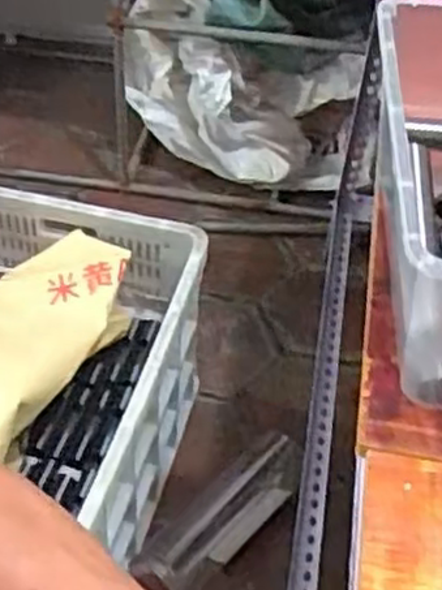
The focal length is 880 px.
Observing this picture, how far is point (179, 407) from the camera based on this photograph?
1297mm

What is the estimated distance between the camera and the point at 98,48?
2.099 meters

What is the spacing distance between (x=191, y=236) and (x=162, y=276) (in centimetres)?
9.6

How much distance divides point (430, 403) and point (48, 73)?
1.739 meters

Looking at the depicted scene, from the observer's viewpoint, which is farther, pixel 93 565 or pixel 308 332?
pixel 308 332

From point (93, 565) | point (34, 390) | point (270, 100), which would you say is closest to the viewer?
point (93, 565)

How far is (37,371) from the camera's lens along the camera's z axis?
1078mm

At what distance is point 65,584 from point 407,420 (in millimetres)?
276

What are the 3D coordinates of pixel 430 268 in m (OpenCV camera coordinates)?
(0.108, -0.014, 0.457)

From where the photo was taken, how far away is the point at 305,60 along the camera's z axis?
5.029 feet

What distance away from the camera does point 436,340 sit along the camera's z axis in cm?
54.4

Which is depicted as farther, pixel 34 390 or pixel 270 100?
pixel 270 100

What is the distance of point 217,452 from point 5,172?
793 mm

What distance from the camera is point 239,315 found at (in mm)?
1556

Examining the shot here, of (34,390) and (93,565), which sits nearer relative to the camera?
(93,565)

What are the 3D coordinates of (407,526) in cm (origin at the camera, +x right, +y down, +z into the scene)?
(10.7, 13.3, 51.1)

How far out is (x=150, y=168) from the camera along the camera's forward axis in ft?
5.923

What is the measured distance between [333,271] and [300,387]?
225 millimetres

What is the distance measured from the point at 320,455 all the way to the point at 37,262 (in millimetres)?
472

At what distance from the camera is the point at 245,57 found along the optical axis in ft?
5.041

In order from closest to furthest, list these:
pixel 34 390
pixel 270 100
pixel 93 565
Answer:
pixel 93 565, pixel 34 390, pixel 270 100

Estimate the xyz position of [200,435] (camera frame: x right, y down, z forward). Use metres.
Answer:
(-0.033, 0.213, 1.336)

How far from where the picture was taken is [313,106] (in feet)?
5.252
